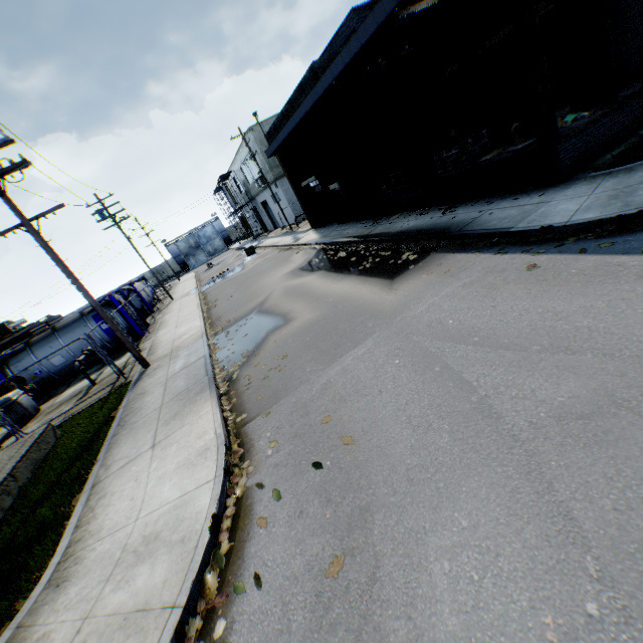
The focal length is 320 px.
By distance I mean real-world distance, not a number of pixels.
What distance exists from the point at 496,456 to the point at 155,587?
159 inches

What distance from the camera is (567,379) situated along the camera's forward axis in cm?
368

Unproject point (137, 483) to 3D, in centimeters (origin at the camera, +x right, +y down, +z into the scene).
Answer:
(-326, 287, 568)

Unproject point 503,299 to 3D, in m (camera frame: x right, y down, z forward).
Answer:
(3.16, -0.37, 5.58)

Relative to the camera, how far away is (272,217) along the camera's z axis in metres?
42.9

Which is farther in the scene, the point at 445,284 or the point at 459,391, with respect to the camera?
the point at 445,284

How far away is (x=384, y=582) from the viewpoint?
282cm

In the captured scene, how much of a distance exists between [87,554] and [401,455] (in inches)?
188

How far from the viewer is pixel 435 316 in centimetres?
615

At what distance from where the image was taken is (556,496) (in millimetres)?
2766

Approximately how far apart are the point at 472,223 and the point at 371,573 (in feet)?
28.8

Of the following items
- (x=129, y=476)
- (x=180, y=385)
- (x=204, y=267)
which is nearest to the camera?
(x=129, y=476)

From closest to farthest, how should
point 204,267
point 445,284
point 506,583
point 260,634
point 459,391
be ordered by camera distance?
point 506,583, point 260,634, point 459,391, point 445,284, point 204,267

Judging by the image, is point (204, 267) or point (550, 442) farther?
point (204, 267)

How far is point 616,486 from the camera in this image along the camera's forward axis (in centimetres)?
263

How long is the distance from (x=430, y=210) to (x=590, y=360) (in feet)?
33.1

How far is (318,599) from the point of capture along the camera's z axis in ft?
9.68

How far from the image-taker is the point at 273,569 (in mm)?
3395

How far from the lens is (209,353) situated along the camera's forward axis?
10.5m

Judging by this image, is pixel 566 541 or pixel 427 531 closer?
pixel 566 541

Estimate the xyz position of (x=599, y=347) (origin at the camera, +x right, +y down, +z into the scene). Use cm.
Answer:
(333, 31, 385)

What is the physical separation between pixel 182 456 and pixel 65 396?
13.2 metres

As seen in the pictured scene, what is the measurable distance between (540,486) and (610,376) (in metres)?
1.57
